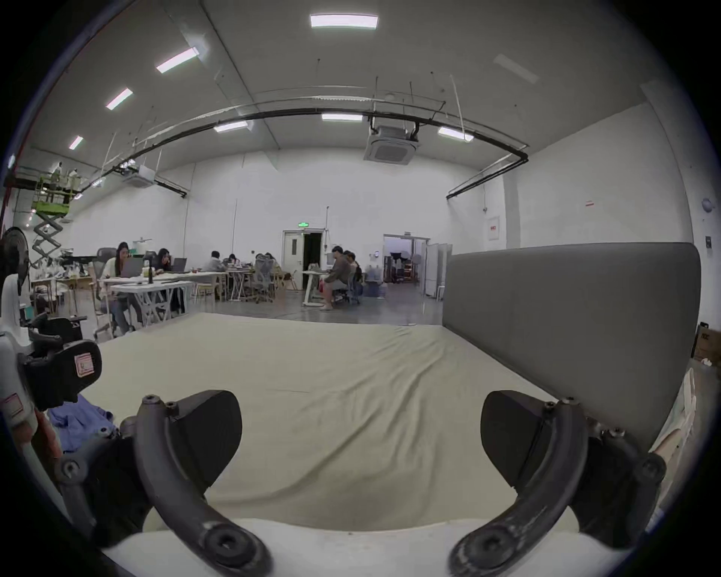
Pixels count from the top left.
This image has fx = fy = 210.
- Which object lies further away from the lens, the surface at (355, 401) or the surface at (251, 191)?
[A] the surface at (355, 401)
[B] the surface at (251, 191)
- [B]
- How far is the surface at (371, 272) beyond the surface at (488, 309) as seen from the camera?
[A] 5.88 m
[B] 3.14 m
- [A]
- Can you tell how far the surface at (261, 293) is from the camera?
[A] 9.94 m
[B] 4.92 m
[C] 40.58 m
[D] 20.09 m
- [B]
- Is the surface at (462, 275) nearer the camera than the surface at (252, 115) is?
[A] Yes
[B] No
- [A]
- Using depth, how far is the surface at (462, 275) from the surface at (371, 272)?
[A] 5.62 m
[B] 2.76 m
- [A]
